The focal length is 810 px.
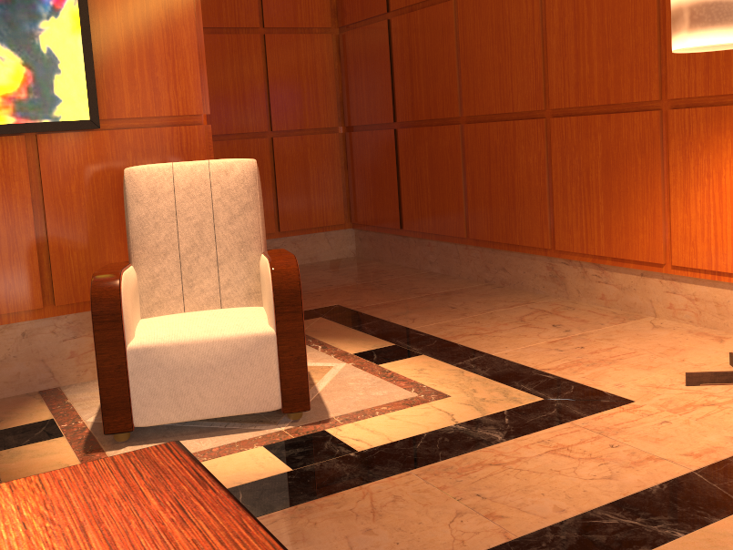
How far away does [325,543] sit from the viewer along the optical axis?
2.11 m

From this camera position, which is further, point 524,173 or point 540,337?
point 524,173

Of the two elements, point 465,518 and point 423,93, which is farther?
point 423,93

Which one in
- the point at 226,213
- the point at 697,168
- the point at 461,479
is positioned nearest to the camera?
the point at 461,479

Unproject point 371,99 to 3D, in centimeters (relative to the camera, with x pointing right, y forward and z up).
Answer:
(4, 616, 135)

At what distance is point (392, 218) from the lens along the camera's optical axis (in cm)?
614

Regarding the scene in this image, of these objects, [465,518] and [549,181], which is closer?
[465,518]

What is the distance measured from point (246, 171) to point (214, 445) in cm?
111

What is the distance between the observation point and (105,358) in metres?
2.80

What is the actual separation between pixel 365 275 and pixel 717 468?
145 inches

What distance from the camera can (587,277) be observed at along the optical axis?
4543 millimetres

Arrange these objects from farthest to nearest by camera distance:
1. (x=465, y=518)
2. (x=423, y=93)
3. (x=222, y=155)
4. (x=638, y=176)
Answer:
1. (x=222, y=155)
2. (x=423, y=93)
3. (x=638, y=176)
4. (x=465, y=518)

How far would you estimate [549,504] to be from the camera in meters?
2.25

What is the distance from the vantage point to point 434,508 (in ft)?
7.43

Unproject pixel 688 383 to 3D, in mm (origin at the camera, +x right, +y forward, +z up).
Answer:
(1217, 3119, -408)

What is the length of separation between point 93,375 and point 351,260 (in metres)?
3.18

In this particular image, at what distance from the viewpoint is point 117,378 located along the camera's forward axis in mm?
2821

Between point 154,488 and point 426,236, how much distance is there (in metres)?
4.70

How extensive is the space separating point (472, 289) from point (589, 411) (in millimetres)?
2279

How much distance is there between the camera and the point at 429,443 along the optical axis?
8.94 ft

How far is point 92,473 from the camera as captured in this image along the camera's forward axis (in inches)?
50.3

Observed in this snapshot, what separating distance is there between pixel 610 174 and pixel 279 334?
2177mm

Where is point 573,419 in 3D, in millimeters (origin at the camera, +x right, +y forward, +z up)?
(715, 2856, -497)
